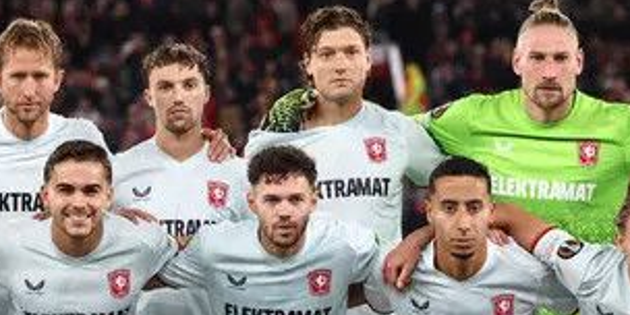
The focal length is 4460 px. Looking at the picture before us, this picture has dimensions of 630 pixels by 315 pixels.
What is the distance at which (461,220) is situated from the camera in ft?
57.7

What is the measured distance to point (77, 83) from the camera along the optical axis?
5206 centimetres

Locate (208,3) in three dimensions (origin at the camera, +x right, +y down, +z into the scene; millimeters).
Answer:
(-1369, -1981, 57192)

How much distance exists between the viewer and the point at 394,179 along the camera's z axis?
63.3 feet

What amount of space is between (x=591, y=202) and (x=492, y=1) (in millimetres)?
39852

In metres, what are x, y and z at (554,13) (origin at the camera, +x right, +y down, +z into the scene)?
(0.99, -0.60, 18.50)

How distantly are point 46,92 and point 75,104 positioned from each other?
31.9m

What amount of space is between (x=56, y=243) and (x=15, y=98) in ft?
4.23

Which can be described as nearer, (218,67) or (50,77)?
(50,77)

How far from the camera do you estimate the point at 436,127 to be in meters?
19.3

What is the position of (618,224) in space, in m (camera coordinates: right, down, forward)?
(1.18, 0.26, 17.39)

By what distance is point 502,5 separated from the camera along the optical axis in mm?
58319

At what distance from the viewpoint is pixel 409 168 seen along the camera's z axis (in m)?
19.3

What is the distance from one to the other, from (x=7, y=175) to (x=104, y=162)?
5.24 ft

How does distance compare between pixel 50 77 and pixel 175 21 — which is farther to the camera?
pixel 175 21

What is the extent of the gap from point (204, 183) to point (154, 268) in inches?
46.9

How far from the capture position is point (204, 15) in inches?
2225

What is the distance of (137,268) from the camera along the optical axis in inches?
718

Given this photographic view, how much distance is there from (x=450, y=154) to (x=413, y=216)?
90.0 ft

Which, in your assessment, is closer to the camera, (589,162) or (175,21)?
(589,162)

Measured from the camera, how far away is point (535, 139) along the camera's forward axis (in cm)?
1869
